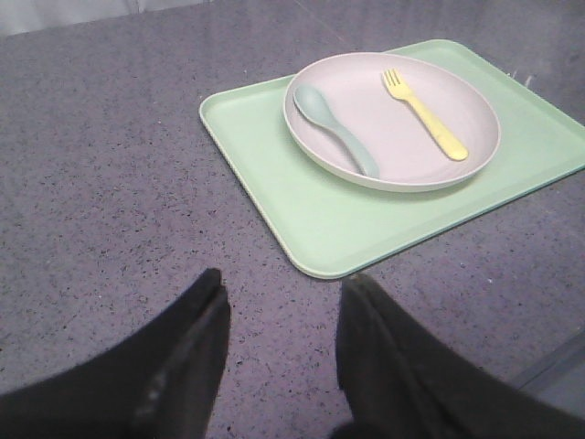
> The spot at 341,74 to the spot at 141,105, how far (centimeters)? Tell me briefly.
About 23.4 cm apart.
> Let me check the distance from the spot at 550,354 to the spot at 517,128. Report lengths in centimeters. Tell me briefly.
Somewhere around 26.9 cm.
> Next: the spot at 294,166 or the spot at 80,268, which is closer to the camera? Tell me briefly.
Going with the spot at 80,268.
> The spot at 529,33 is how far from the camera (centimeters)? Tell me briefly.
Around 66.5 cm.
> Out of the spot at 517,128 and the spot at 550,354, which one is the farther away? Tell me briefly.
The spot at 517,128.
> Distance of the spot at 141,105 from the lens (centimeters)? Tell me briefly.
Maybe 49.7 cm.
